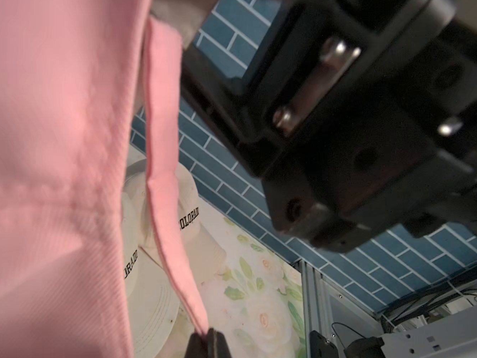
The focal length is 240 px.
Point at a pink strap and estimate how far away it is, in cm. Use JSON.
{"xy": [162, 57], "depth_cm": 5.6}
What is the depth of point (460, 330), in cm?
31.8
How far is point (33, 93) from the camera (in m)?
0.047
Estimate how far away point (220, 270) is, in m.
0.518
